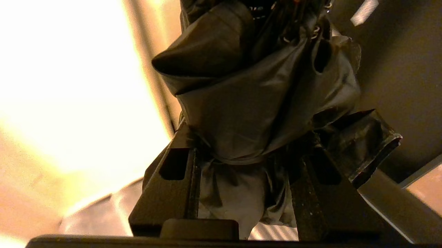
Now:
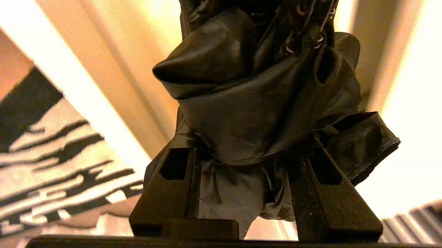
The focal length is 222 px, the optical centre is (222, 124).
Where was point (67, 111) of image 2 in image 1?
out of view
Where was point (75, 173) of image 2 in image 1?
out of view
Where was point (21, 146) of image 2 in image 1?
out of view
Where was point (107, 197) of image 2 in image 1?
out of view
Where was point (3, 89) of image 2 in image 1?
out of view
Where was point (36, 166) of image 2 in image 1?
out of view
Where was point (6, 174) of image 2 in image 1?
out of view
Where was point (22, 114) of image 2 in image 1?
out of view
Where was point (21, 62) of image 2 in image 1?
out of view
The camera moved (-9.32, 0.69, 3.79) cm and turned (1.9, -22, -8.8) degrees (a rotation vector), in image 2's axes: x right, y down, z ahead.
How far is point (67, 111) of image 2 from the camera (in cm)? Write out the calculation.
Same point in image 1: out of view, so can't triangulate
Estimated depth ≈ 58.6 cm
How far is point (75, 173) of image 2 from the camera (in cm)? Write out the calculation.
Same point in image 1: out of view, so can't triangulate
Estimated depth ≈ 73.5 cm
